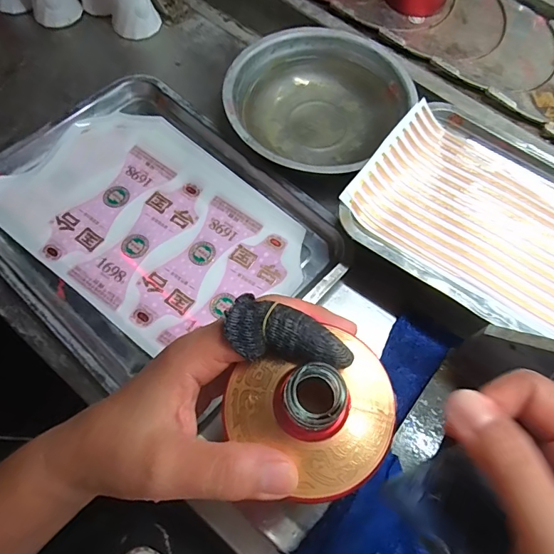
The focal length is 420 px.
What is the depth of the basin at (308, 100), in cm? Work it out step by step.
Endpoints: (222, 100), (418, 100)
Actual size ≈ 21.1 cm
Size in the image = 418 − 222 = 196 px
Depth = focal length × actual size / size in the image = 420 × 21.1 / 196 = 45.2 cm
